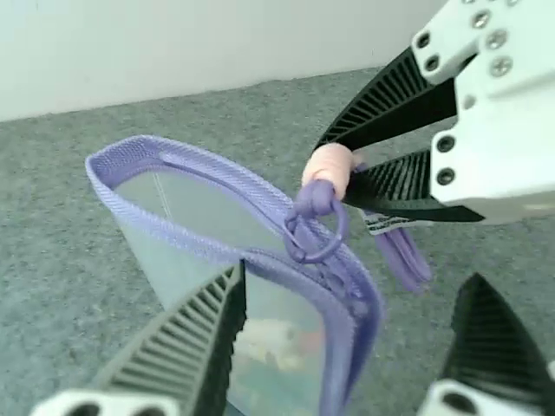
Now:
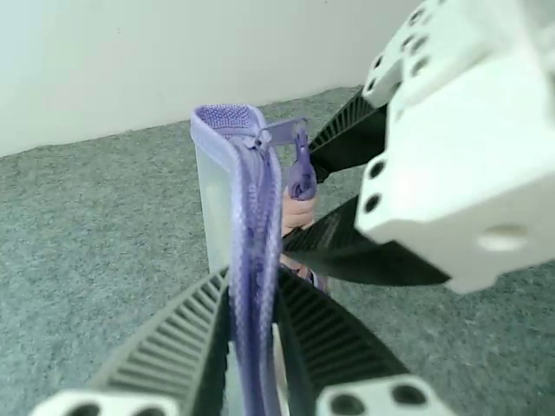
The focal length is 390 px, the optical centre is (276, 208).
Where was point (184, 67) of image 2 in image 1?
[112, 49]
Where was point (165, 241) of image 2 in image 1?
[90, 239]
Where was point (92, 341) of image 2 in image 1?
[8, 348]
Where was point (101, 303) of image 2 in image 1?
[17, 308]
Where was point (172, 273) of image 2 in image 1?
[97, 273]
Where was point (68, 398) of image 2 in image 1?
on the gripper
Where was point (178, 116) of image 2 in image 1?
[106, 100]
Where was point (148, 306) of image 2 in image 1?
[71, 309]
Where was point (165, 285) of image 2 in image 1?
[90, 287]
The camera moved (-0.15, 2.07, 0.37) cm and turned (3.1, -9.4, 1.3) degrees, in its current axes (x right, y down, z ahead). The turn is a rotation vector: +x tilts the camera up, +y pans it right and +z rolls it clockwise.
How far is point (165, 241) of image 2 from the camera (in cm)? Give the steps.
Match in image 1: (90, 239)
Lens distortion: small
Corrected for the turn = (90, 239) rotated by (-3.1, 9.4, -1.3) degrees = (164, 261)
Disparity in y = 261 - 241 = 20 px
Pixels from centre = 261 - 208 = 53 px
Depth = (focal length * move down - pixels from centre * move ahead) / disparity = (390 * 2.07 - 53 * 0.37) / 20 = (807.3 - 19.61) / 20 = 787.69 / 20 = 39.4 cm
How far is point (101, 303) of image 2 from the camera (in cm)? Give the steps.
Match in image 1: (17, 308)
Lens distortion: small
Corrected for the turn = (17, 308) rotated by (-3.1, 9.4, -1.3) degrees = (100, 326)
Disparity in y = 326 - 303 = 23 px
Pixels from centre = 326 - 208 = 118 px
Depth = (focal length * move down - pixels from centre * move ahead) / disparity = (390 * 2.07 - 118 * 0.37) / 23 = (807.3 - 43.66) / 23 = 763.64 / 23 = 33.2 cm
